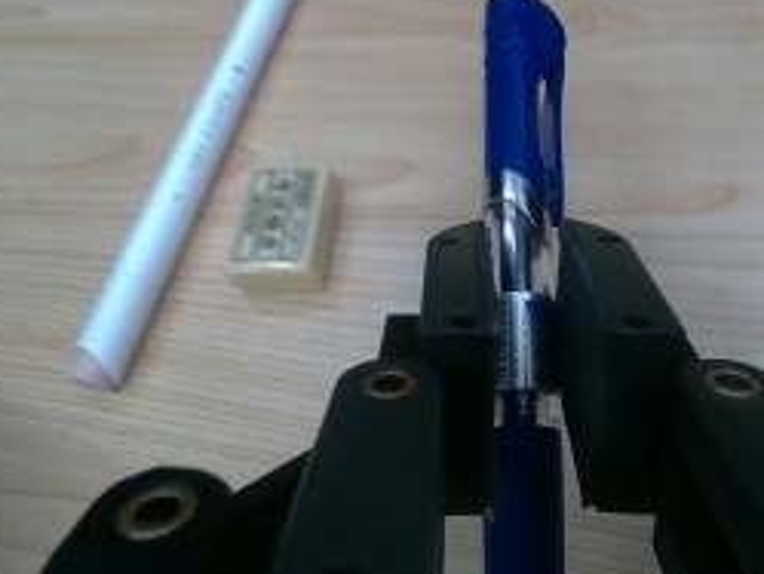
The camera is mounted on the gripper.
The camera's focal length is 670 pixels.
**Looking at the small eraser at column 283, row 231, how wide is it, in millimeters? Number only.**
24

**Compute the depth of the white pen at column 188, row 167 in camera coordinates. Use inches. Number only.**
7.3

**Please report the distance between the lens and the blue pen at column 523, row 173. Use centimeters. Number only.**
11.6

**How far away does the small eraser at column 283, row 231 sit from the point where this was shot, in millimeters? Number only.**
165

